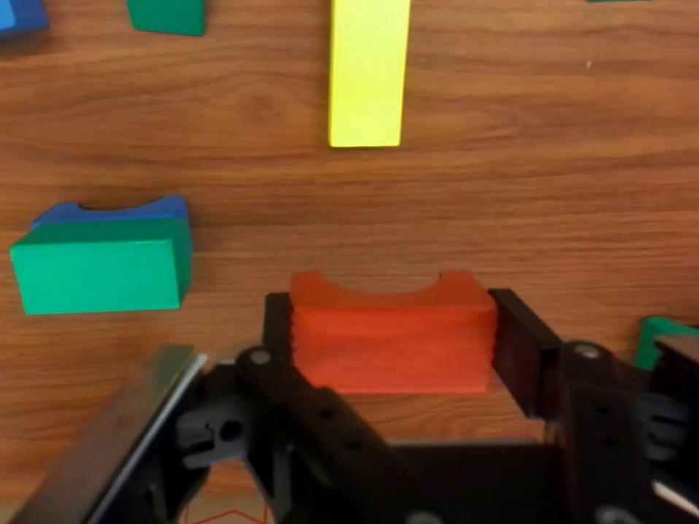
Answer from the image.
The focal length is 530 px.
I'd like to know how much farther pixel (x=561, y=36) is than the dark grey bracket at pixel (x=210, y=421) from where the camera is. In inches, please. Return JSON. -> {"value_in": 5.1}
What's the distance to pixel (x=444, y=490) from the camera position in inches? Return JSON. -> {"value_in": 3.3}
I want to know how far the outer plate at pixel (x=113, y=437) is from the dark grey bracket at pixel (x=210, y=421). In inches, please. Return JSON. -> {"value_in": 0.9}
